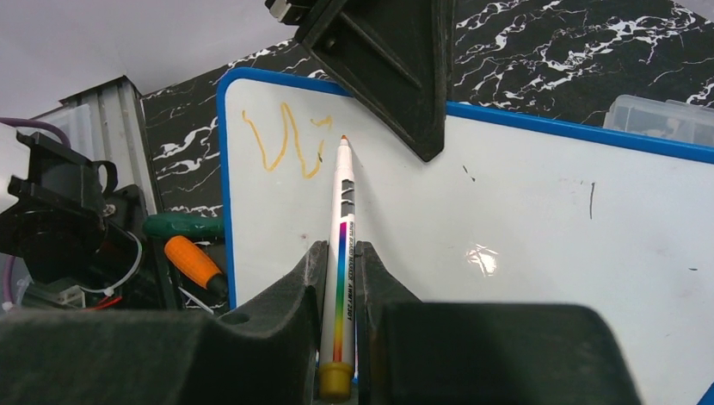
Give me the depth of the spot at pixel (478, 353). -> 3.2 cm
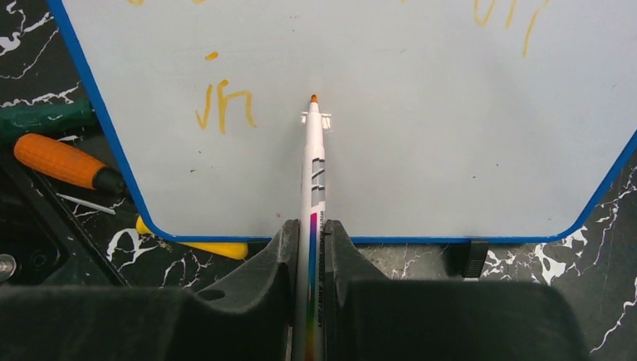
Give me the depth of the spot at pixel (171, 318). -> 3.2 cm
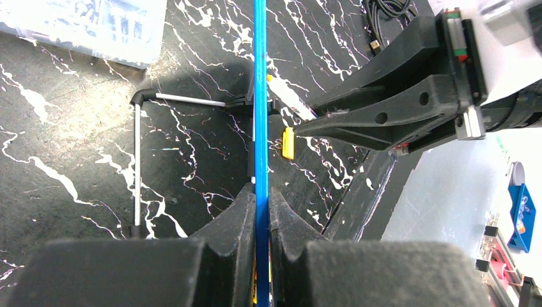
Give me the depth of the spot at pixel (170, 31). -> 29.8 cm
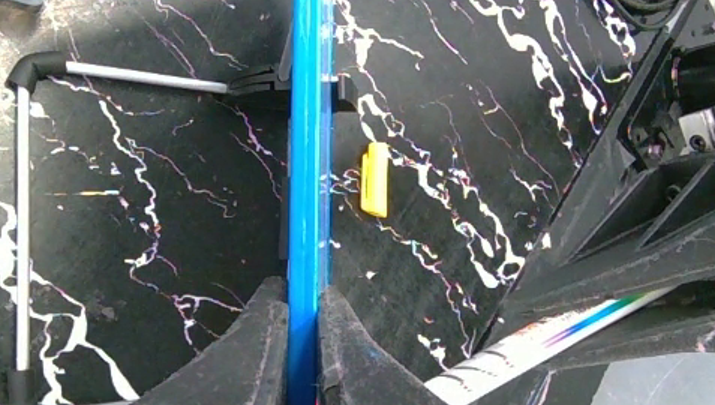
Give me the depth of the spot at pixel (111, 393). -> 28.3 cm
